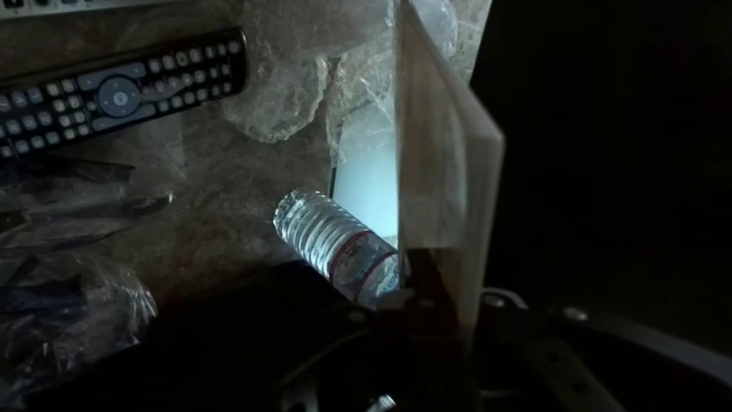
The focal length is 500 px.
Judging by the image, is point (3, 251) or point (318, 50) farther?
point (318, 50)

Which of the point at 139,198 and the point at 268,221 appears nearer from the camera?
the point at 139,198

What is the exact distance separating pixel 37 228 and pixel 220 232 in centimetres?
15.7

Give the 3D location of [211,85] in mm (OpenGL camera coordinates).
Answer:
(-110, 86, -352)

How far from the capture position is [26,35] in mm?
272

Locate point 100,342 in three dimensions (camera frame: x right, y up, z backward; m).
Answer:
(-0.197, -0.102, -0.361)

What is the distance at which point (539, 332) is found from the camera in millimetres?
110

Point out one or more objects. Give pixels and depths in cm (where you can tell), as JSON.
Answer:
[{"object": "clear bottle", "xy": [336, 240]}, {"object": "black remote", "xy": [90, 92], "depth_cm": 30.1}]

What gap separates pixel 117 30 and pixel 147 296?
20.0cm

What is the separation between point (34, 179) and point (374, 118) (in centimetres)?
30.3

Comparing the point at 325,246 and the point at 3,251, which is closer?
the point at 3,251

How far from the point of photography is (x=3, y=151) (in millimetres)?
284

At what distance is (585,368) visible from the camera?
0.10 metres

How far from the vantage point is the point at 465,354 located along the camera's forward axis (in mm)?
99

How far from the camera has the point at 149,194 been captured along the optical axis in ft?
1.20

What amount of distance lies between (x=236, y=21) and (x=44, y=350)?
26.5cm

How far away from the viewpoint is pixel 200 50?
33.5 centimetres

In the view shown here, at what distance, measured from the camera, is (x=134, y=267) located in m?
0.40
